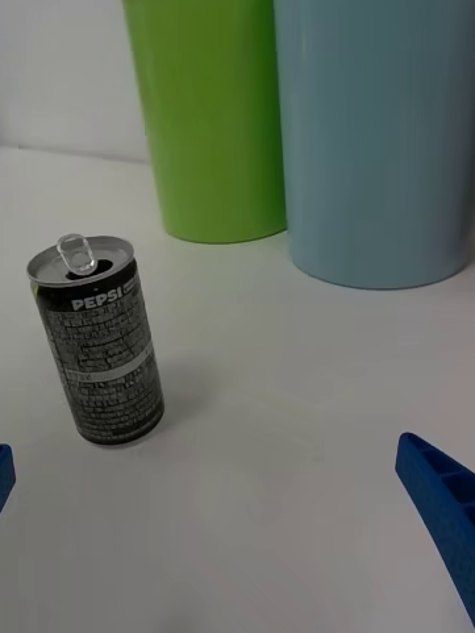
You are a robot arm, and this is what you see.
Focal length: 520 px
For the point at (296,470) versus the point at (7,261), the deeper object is the point at (7,261).
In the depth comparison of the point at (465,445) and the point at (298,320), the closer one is the point at (465,445).
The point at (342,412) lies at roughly 289mm from the camera.
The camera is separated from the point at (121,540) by 230mm.
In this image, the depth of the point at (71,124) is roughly 811mm.
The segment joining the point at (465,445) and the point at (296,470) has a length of 84mm.
